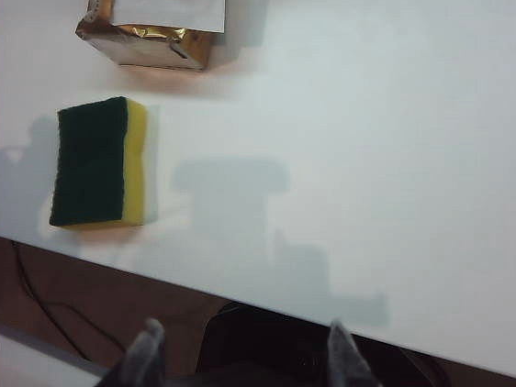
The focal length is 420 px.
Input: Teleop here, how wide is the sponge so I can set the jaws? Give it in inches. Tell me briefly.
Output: Around 2.8 in across.
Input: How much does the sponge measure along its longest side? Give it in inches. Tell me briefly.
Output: 4.1 in or so.
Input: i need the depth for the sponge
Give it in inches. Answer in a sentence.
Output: I'd say 13.2 in.
